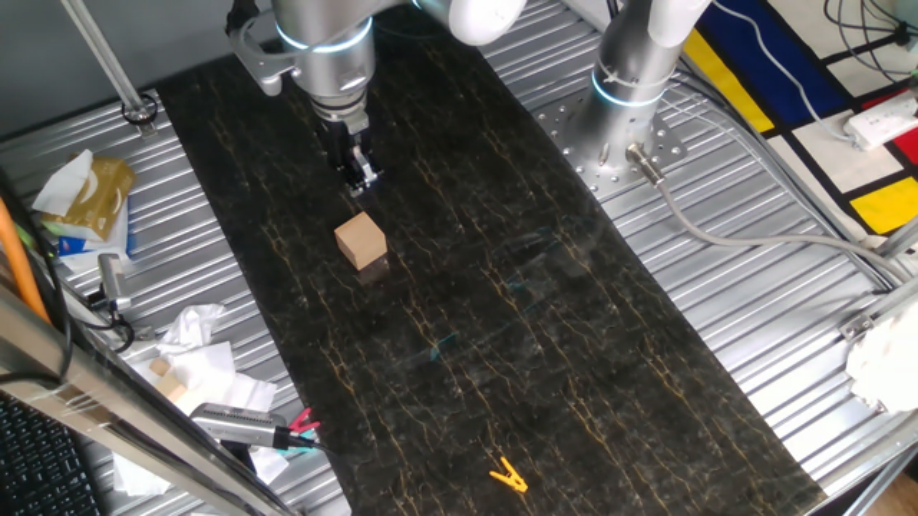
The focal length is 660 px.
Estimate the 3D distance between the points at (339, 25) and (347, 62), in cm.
5.2
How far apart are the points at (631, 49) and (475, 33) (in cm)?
42.8
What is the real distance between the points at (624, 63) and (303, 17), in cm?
55.0
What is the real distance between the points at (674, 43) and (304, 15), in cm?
57.7
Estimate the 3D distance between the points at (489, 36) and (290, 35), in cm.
20.3
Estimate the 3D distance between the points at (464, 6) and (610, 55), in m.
0.47
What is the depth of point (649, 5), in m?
0.90
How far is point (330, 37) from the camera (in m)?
0.67
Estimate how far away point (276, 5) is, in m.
0.65
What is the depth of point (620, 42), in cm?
99.4
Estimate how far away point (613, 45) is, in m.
1.01
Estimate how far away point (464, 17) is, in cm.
62.5
